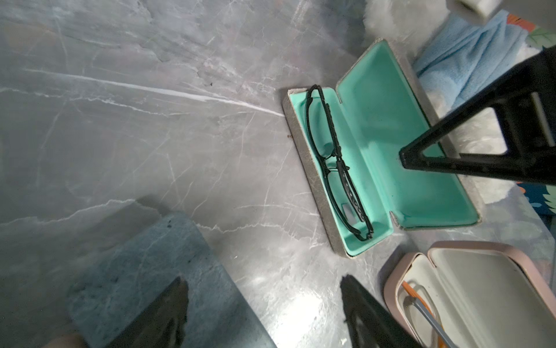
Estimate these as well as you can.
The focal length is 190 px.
> What depth does the camera see the spot at pixel [185, 292] at?
The camera is 9.1 cm from the spot at pixel [185, 292].
> What's the spatial distance between the spot at pixel [429, 57] and the spot at pixel [185, 292]?
I get 33.0 cm.
> Work out which of the spot at pixel [221, 164] and the spot at pixel [490, 219] is closer to the camera.
The spot at pixel [221, 164], it seems.
> what is distance of the spot at pixel [429, 57] to the camera
About 23.6 cm from the camera.
> i need the depth for the spot at pixel [61, 48]
It's roughly 15.0 cm from the lens.
> Give the depth of the spot at pixel [362, 101] relative to the camera.
20.0 cm from the camera.
> In this picture, how far from the camera is the spot at pixel [352, 222]?
Maybe 19.5 cm.
